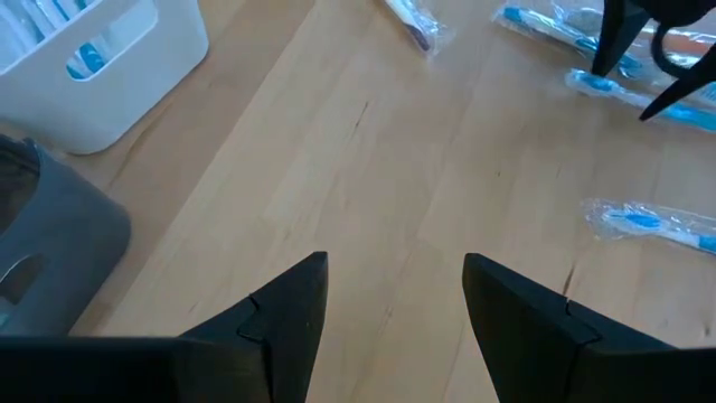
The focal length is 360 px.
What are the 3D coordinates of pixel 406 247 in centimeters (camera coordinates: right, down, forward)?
(2.8, 2.6, 22.5)

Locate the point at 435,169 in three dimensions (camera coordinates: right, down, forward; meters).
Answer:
(0.050, -0.024, 0.244)

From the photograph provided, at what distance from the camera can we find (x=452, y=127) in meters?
0.255

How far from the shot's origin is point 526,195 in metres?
0.242

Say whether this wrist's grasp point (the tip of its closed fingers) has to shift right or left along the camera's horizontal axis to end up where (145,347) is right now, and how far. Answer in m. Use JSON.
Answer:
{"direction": "left", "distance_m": 0.031}

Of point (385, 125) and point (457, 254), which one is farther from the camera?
point (385, 125)

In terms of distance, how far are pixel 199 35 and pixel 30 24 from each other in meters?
0.088

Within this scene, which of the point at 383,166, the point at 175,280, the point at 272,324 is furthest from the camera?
the point at 383,166

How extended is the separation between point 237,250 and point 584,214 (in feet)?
0.741

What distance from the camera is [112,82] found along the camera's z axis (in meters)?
0.203

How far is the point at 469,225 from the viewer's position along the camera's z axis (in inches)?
9.15

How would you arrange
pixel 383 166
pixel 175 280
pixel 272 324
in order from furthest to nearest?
pixel 383 166 → pixel 175 280 → pixel 272 324

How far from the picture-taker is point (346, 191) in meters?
0.234

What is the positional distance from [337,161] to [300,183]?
0.093ft

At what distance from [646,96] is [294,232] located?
0.283 metres

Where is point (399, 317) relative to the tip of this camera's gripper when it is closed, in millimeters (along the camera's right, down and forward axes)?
(12, 46, 101)

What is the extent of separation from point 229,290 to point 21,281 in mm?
90

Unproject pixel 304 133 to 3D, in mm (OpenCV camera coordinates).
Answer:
(-38, -48, 245)

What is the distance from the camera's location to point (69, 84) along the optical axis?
18.2 centimetres

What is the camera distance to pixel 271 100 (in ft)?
0.826

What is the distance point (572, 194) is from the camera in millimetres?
245

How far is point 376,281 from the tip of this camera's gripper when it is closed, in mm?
110

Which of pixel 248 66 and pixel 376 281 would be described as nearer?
pixel 376 281

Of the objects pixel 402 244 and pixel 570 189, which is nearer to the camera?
pixel 402 244

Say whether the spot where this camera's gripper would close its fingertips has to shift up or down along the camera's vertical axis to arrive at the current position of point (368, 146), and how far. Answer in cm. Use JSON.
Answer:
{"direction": "up", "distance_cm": 5.9}

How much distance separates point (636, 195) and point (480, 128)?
0.116 m

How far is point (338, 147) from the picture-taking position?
0.244m
